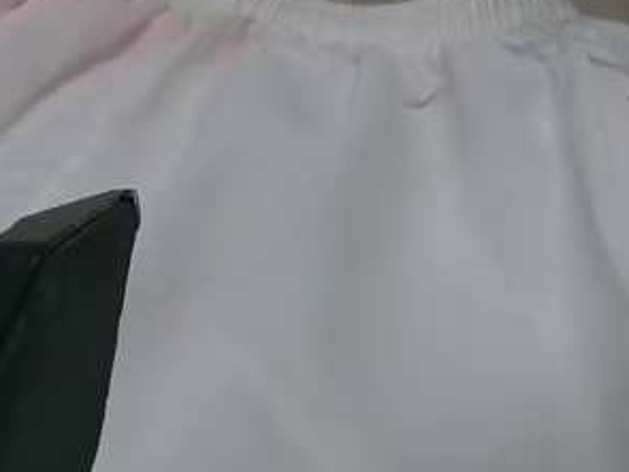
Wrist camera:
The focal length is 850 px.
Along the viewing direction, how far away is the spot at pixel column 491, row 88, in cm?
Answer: 28.6
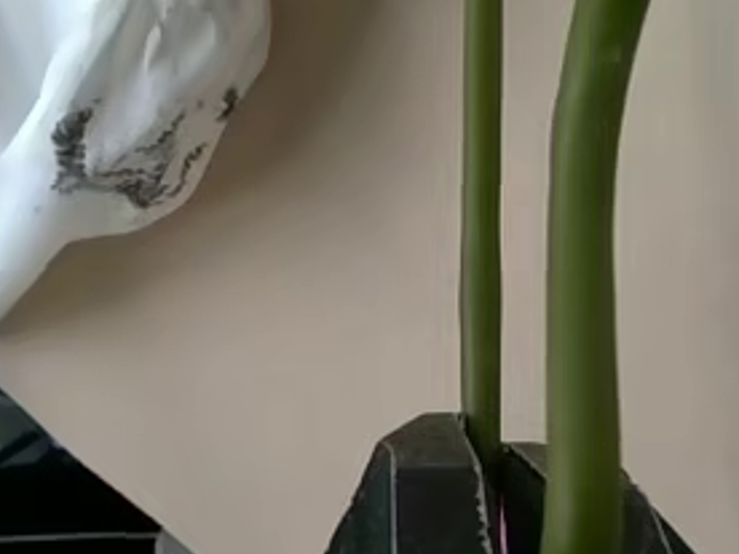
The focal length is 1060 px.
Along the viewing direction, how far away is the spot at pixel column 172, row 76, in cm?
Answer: 18.4
